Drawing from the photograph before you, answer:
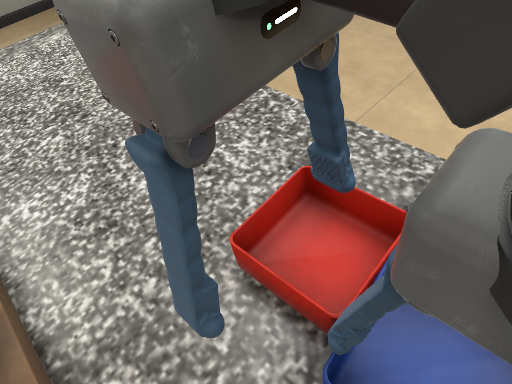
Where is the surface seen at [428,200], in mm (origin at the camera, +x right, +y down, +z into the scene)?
(44, 2, 88)

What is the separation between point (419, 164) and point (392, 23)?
14.47 inches

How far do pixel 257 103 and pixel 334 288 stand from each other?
317mm

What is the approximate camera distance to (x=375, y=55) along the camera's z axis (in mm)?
2271

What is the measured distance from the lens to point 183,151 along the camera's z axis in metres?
0.118

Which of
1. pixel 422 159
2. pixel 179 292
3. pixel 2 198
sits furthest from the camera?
pixel 2 198

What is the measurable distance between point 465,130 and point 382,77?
61.7 centimetres

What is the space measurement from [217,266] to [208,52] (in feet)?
0.909

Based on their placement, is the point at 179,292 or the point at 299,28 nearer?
the point at 299,28

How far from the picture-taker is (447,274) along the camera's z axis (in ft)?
0.292

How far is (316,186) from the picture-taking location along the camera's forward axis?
1.219ft

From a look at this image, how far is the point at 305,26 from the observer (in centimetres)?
12.1

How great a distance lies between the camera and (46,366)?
0.304 meters

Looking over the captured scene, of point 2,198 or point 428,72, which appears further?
point 2,198

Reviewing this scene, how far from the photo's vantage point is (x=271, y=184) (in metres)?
0.411

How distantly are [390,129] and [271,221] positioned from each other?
1604 mm

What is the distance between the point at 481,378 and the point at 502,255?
0.238 meters

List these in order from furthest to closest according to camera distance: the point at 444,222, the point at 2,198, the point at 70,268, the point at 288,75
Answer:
the point at 288,75
the point at 2,198
the point at 70,268
the point at 444,222

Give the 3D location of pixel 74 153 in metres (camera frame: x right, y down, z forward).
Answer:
(-0.267, -0.057, 0.509)

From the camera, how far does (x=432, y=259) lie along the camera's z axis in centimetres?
8.9

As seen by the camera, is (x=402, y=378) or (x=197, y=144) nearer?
(x=197, y=144)

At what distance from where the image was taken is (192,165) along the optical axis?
125mm

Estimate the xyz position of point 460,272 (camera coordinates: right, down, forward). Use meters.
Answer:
(0.050, 0.020, 0.085)
